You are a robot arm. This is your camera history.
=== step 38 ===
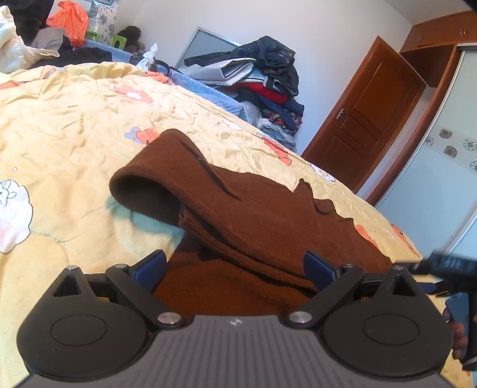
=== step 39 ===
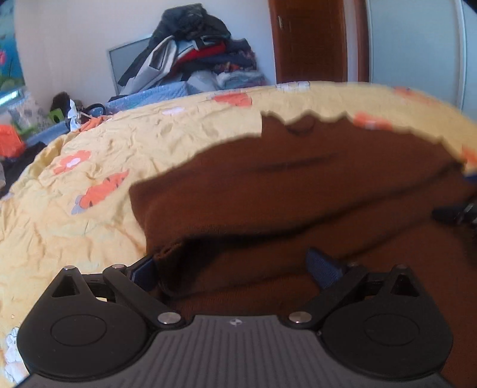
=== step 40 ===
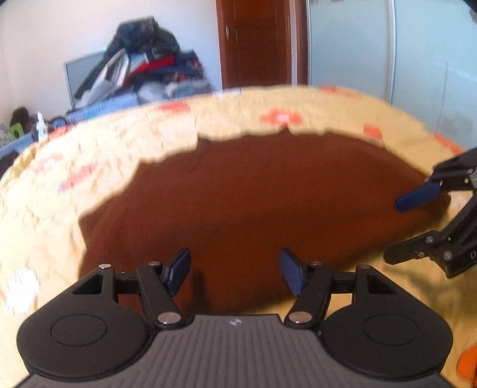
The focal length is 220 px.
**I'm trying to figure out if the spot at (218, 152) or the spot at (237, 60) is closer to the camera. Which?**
the spot at (218, 152)

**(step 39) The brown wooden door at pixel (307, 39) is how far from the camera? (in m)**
1.83 m

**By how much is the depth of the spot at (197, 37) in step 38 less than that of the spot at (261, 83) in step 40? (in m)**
0.44 m

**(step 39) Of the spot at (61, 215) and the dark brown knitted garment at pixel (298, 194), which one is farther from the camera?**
the spot at (61, 215)

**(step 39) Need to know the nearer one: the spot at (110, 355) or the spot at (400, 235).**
the spot at (110, 355)

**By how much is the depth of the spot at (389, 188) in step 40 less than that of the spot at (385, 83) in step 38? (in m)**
1.65 m

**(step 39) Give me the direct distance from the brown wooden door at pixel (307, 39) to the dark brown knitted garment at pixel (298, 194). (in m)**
2.48 m

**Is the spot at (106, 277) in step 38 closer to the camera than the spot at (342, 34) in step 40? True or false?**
true

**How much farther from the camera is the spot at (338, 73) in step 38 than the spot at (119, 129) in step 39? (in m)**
1.52 m

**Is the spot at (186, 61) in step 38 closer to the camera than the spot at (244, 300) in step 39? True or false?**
false

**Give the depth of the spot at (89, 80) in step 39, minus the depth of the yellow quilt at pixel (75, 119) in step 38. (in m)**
1.65 m

